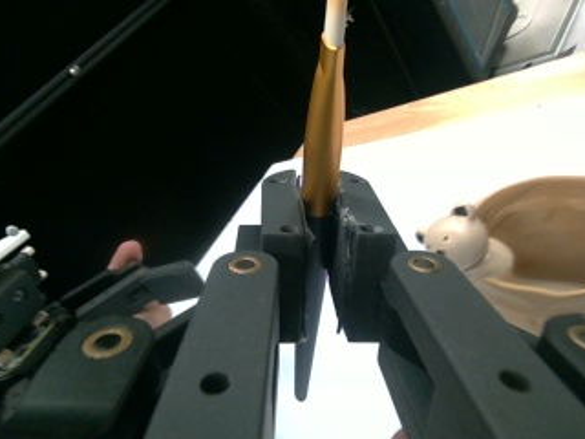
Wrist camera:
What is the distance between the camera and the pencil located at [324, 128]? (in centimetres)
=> 9.2 cm
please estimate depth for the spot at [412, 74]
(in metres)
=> 1.466 m
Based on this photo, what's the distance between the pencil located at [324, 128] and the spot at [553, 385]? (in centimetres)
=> 6.5 cm
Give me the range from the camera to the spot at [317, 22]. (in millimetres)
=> 1442 mm
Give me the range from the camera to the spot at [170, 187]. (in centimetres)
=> 119.0 cm
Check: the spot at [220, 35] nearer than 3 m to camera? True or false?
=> true
